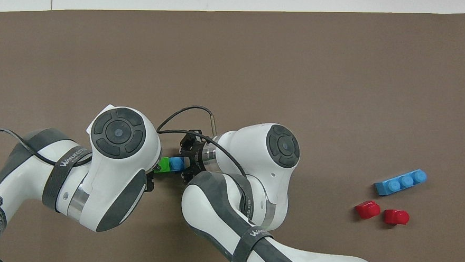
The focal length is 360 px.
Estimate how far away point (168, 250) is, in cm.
83.8
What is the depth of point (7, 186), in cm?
45.6
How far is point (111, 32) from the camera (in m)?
0.892
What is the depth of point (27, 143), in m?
0.482
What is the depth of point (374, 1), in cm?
90.7
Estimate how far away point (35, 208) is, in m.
0.842
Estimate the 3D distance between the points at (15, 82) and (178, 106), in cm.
40.1
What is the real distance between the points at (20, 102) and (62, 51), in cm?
16.1
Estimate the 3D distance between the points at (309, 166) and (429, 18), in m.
0.482
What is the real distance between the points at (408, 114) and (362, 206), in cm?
25.7
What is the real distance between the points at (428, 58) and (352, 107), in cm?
22.6
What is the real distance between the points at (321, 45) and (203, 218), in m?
0.596
